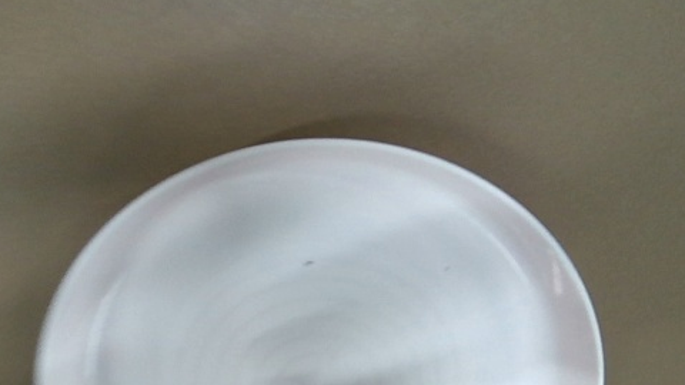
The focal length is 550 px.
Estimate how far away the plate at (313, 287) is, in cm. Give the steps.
True size ~ 17.6 cm
Edge pixels: (53, 299), (601, 357)
Size in pixels = sqrt((601 - 53)**2 + (357 - 299)**2) = 551 px
Depth = focal length * true size / size in pixels = 550 * 17.6 / 551 = 17.6 cm
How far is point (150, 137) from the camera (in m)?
0.172
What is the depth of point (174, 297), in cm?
18.7
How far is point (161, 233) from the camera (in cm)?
17.6
